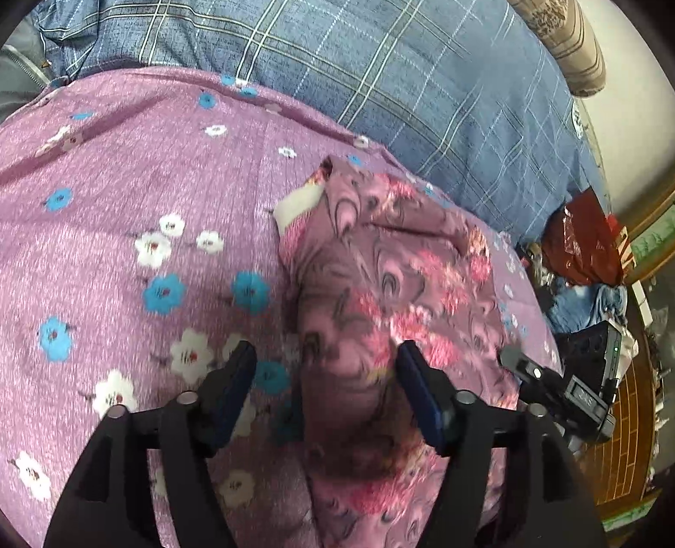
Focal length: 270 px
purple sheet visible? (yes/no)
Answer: Yes
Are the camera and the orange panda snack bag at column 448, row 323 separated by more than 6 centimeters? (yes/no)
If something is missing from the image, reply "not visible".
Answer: not visible
